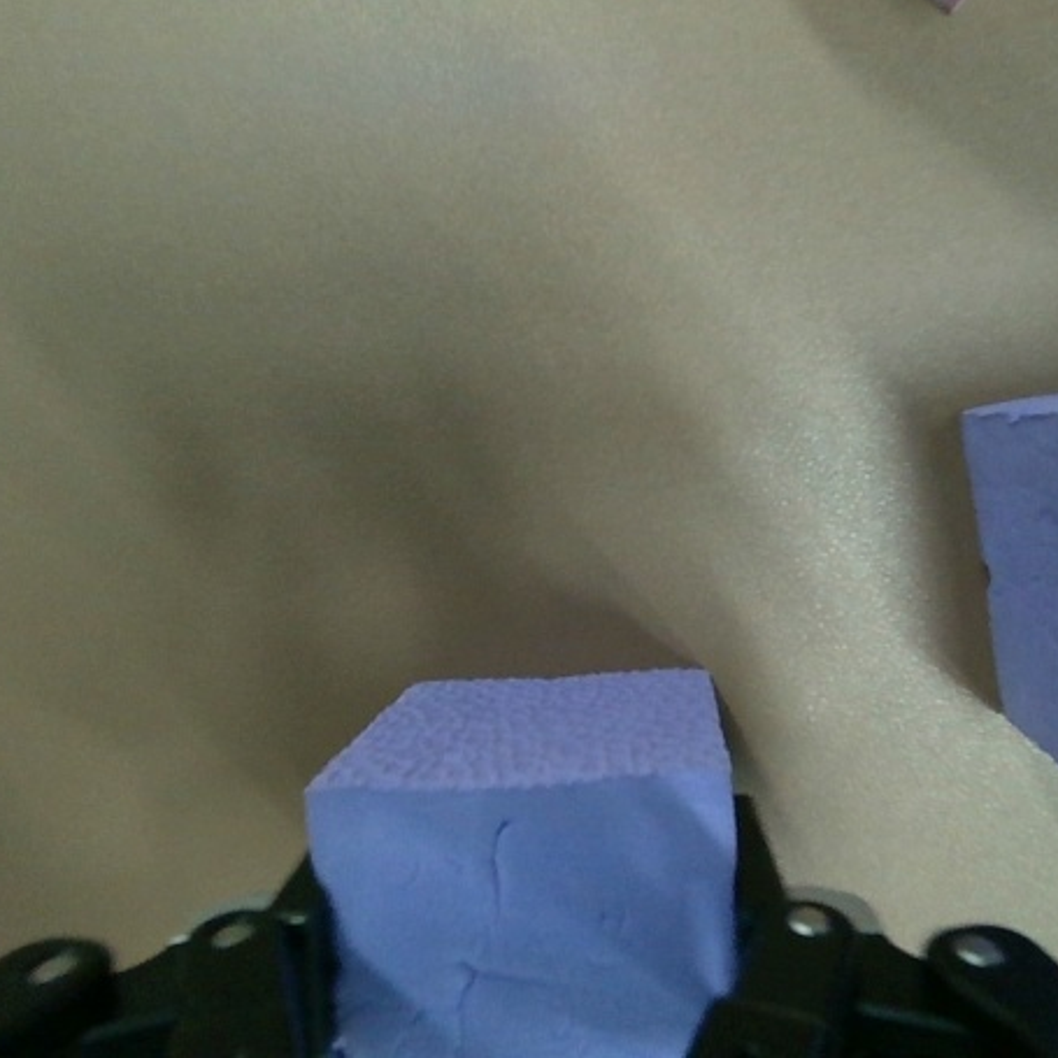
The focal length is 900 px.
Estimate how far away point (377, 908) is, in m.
0.120
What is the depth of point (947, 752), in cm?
17.1
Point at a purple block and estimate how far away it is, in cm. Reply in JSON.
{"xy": [522, 838], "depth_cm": 11.8}
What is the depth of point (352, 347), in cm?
17.2
